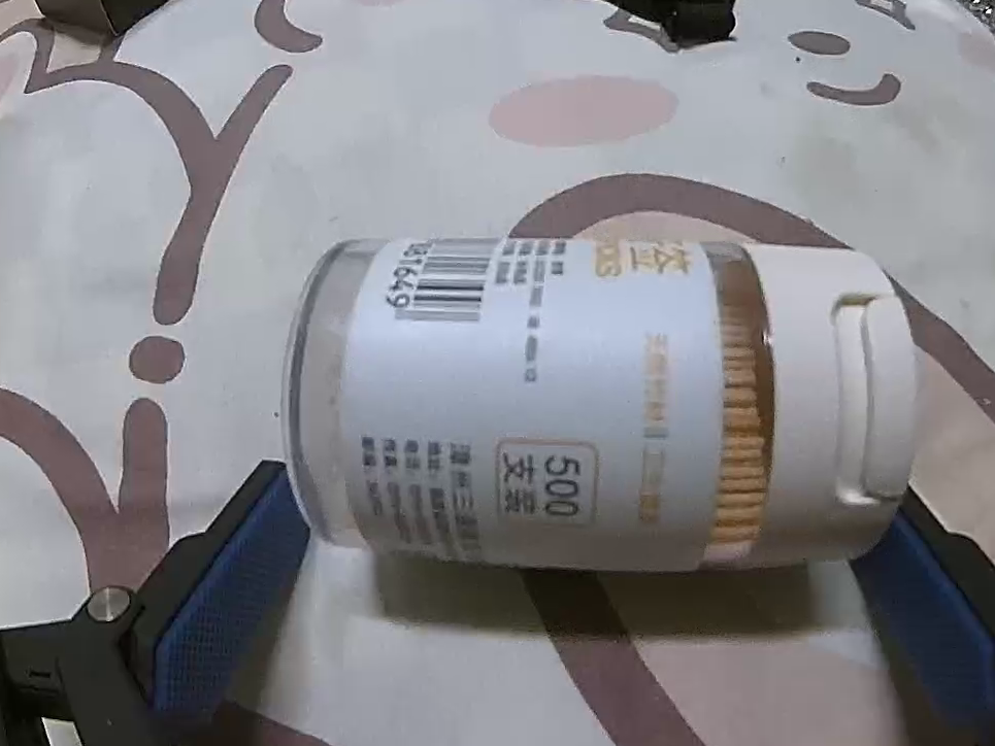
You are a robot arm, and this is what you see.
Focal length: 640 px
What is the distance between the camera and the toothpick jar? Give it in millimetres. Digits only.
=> 72
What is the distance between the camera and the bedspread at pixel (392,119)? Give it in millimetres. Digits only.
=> 161
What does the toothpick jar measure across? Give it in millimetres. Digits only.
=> 44
